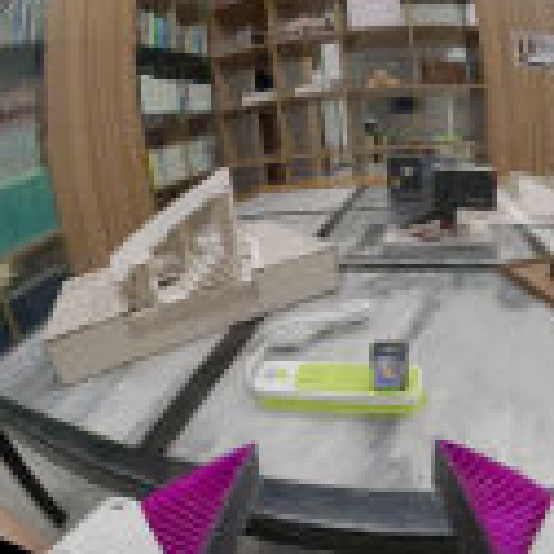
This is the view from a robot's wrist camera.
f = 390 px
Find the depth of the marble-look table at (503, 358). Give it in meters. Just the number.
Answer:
0.44
